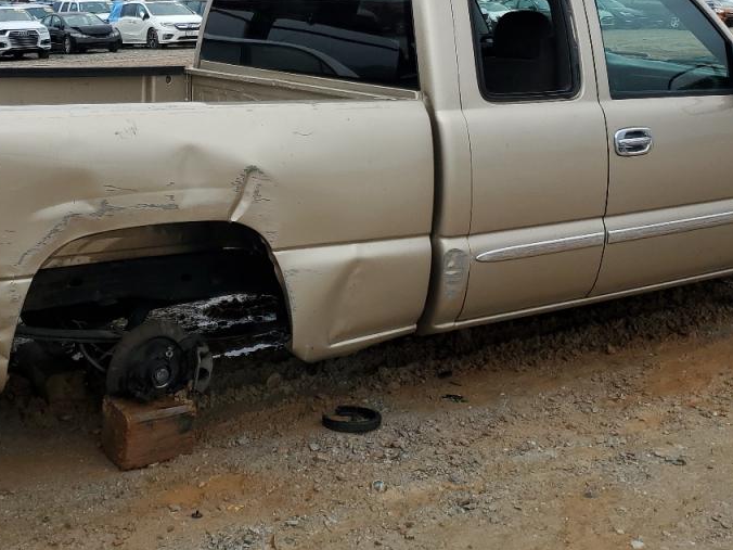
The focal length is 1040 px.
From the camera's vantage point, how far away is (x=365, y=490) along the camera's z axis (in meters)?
3.81

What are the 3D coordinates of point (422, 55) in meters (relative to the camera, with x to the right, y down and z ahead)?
(0.21, -0.84, 3.97)

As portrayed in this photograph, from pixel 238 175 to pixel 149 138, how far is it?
13.2 inches

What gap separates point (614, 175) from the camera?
444 cm

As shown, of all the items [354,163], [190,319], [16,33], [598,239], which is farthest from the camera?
[16,33]

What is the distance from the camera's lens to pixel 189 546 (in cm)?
341

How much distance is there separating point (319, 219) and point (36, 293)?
103 cm

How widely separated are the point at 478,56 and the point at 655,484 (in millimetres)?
1730

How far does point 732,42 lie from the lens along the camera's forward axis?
4868mm

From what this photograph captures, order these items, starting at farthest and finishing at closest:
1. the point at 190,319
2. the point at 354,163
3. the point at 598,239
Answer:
the point at 190,319 > the point at 598,239 > the point at 354,163

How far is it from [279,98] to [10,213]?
1774 millimetres

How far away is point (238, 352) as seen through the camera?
492 cm

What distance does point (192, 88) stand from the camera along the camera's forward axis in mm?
5346

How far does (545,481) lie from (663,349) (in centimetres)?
164

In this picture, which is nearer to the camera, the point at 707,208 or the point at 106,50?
the point at 707,208

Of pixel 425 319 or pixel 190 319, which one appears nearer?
pixel 425 319

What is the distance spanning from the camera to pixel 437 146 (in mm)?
3921

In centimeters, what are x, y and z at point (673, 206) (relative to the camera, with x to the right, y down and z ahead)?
(136, -31, 473)

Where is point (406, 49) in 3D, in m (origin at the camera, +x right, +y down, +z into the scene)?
(0.15, -0.88, 4.04)

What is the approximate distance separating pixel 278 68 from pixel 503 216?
1286mm

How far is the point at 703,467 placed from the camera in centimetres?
408

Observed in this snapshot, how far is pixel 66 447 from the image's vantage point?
13.2 ft
